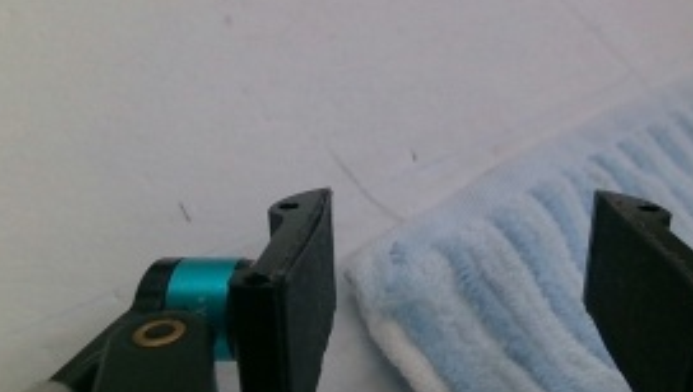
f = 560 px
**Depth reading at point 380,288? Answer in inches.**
5.2 in

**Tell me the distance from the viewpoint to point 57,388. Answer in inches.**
2.6 in

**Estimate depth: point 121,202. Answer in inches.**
5.2 in

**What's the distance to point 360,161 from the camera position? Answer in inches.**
6.1 in

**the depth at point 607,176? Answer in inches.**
7.0 in

